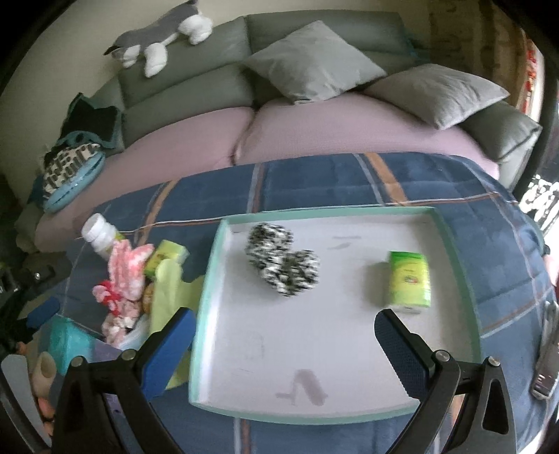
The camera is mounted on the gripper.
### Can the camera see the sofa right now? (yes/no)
yes

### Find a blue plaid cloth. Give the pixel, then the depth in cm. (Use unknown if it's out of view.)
x=314, y=185, 33.7 cm

